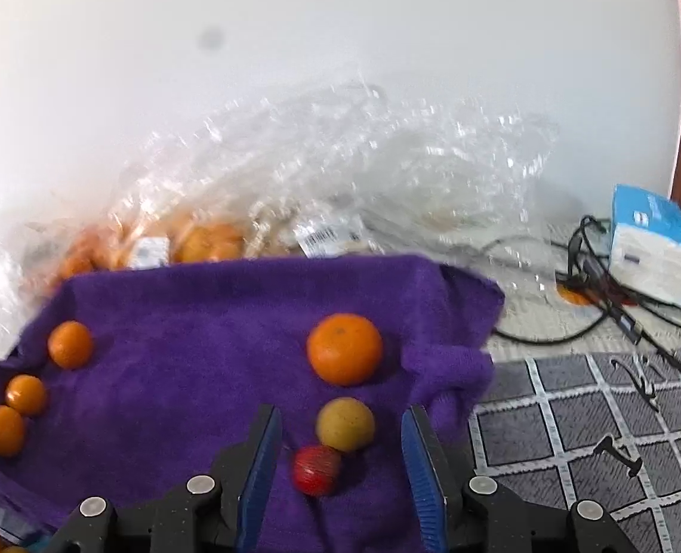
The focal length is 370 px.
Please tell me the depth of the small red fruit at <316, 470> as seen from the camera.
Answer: roughly 14.0 centimetres
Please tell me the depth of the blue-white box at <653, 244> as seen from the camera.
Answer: roughly 22.2 centimetres
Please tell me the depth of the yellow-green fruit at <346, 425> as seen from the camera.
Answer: roughly 15.6 centimetres
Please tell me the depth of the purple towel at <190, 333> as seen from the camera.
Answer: roughly 25.2 centimetres
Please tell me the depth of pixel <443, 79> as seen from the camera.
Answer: roughly 32.7 centimetres
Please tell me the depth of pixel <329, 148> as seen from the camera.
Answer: roughly 32.5 centimetres
